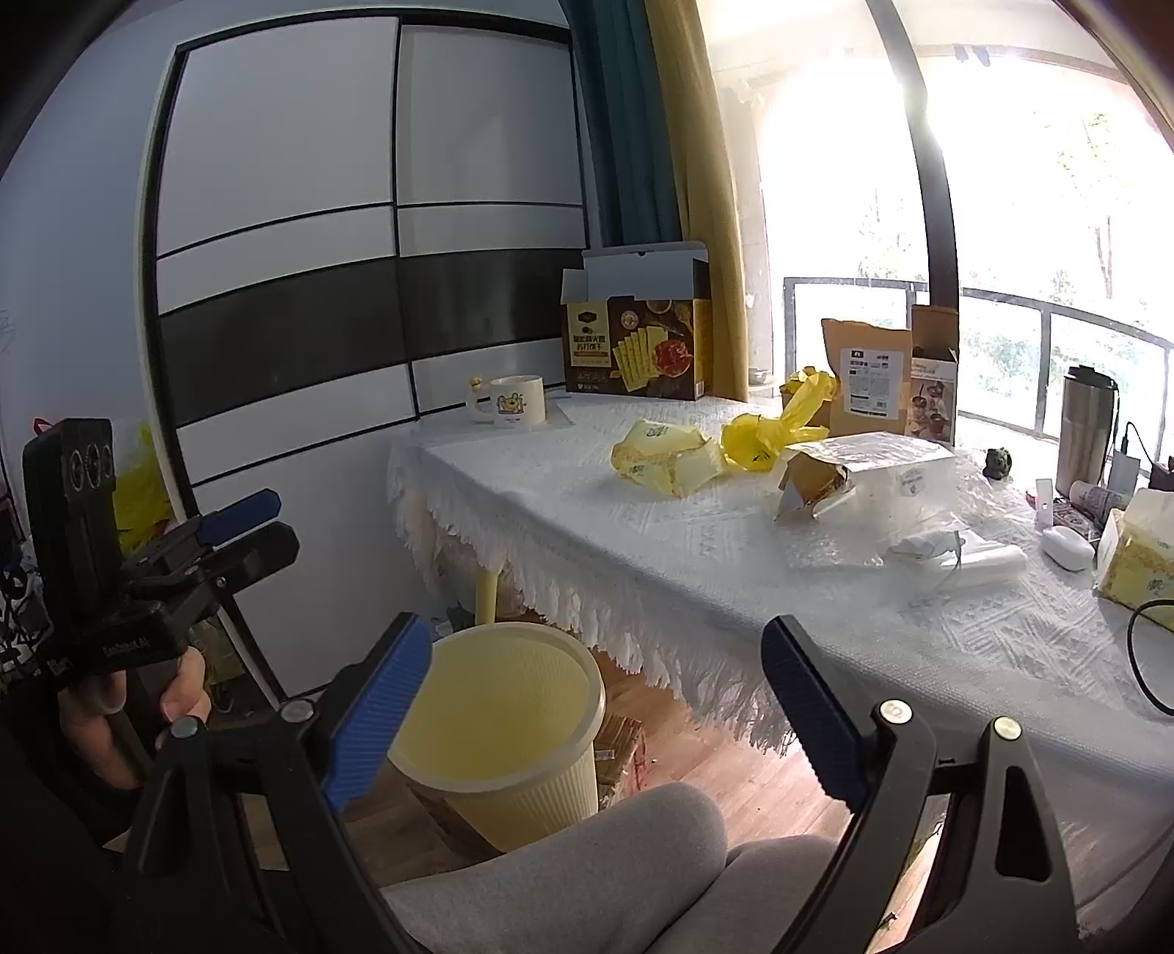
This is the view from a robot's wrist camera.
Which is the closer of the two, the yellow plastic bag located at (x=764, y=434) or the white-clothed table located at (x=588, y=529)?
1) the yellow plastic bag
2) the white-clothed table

2

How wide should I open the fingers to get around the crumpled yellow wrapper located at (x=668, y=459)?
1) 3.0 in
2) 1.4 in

1

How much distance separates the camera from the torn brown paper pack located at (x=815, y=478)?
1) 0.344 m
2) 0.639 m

1

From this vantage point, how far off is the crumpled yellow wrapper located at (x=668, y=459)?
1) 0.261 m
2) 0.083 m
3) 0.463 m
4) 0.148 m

3

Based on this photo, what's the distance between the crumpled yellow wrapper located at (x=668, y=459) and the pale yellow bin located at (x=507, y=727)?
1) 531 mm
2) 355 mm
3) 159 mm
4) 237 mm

2

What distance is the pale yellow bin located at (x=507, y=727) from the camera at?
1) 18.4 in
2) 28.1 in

1

